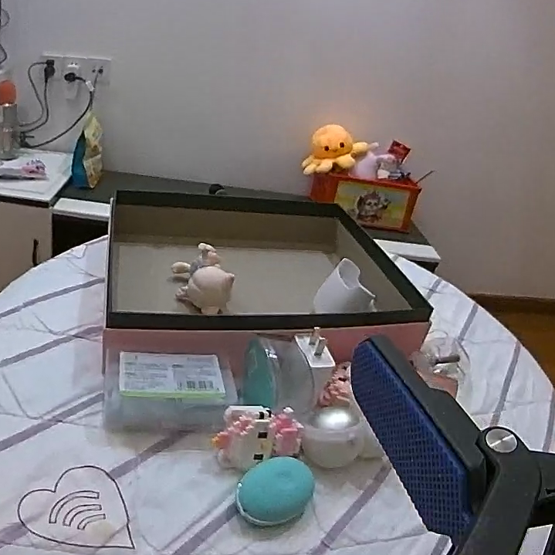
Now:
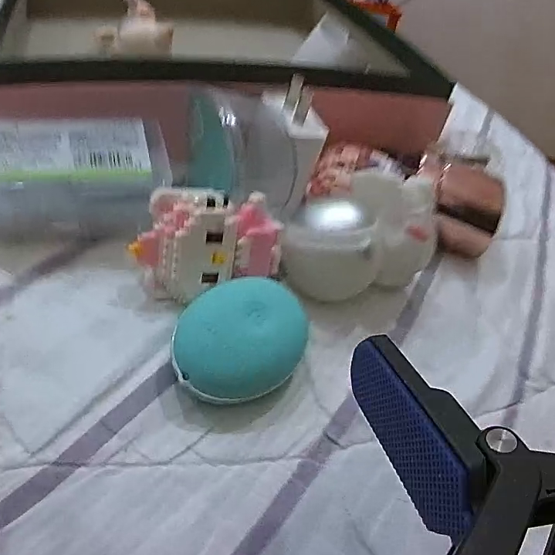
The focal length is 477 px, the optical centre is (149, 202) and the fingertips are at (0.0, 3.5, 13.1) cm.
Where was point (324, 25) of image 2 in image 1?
[342, 267]
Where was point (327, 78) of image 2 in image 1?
[339, 319]
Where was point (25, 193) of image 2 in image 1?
[146, 405]
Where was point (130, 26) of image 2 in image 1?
[202, 272]
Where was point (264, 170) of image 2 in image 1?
[293, 388]
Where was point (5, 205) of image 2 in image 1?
[133, 411]
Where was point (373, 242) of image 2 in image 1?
[357, 435]
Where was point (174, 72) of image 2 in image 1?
[238, 324]
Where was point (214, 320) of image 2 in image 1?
[261, 480]
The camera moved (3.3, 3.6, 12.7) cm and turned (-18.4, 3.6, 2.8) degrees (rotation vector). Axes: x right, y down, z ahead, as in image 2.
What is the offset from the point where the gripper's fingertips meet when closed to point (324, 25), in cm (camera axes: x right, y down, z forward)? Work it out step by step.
In image 1: (342, 267)
Lens distortion: too large to triangulate
Depth: about 29.1 cm
Right of the camera: about 11.8 cm
Down from the camera: about -12.0 cm
From the fingertips = (right, down, depth) - fingertips = (11.8, -12.0, 29.1) - (0.0, 3.5, 13.1) = (11.8, -15.5, 16.0) cm
If I closed now, would that point be between the fingertips? no
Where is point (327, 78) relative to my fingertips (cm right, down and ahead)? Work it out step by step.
In image 1: (339, 319)
Lens distortion: too large to triangulate
Depth: about 23.0 cm
Right of the camera: about 9.3 cm
Down from the camera: about -6.5 cm
From the fingertips = (right, down, depth) - fingertips = (9.3, -6.5, 23.0) - (0.0, 3.5, 13.1) = (9.3, -10.0, 9.9) cm
If I closed now, would that point be between the fingertips? no
